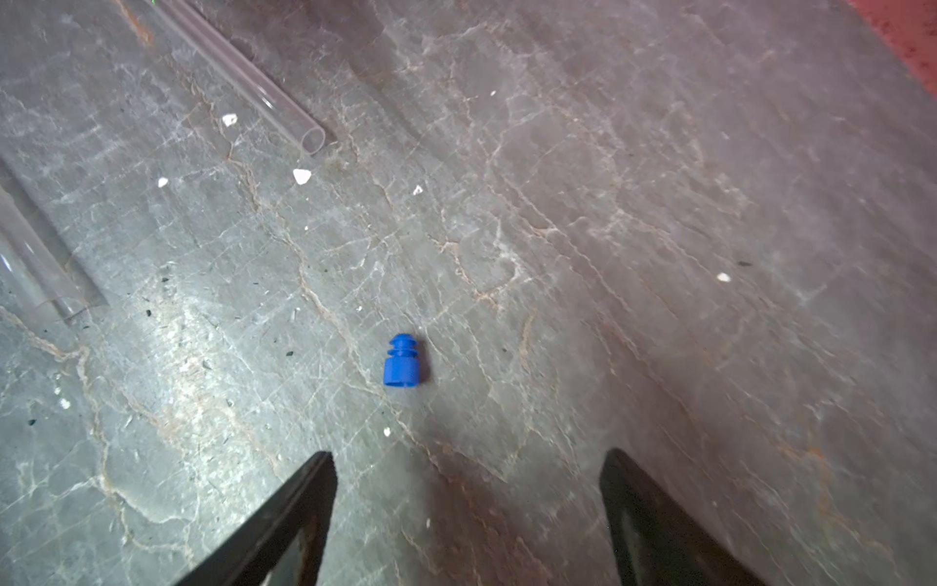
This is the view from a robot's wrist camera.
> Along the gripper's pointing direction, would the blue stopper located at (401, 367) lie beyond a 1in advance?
yes
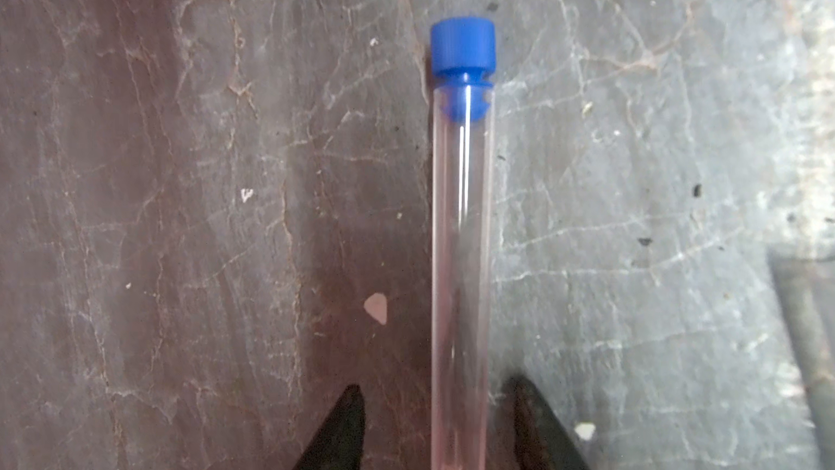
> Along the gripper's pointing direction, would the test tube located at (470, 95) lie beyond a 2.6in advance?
no
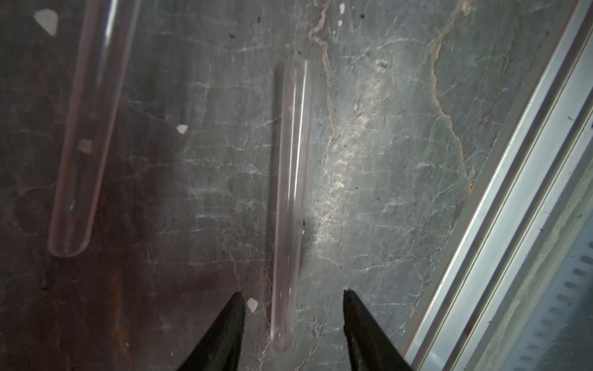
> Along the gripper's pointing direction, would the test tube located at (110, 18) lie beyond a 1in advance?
yes
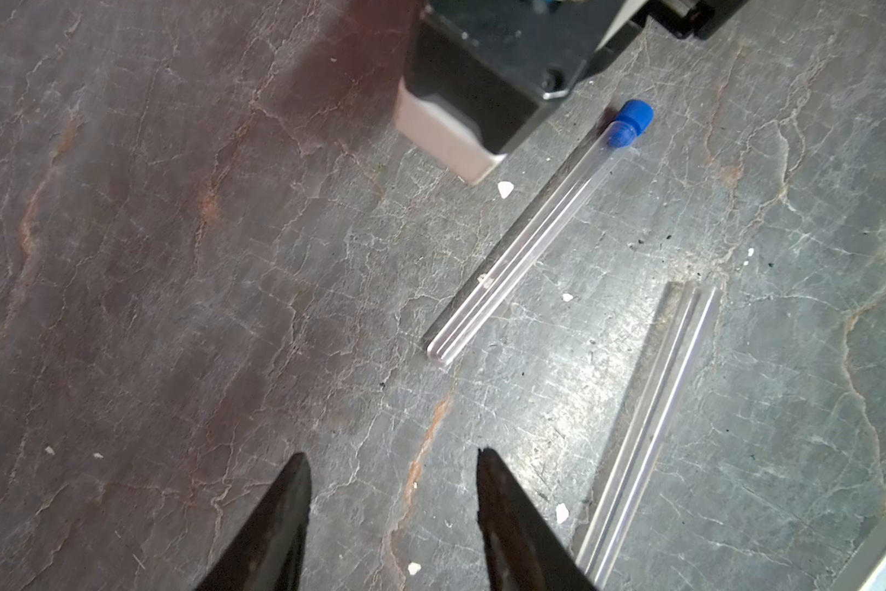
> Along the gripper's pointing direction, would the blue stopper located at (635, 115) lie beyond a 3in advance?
yes
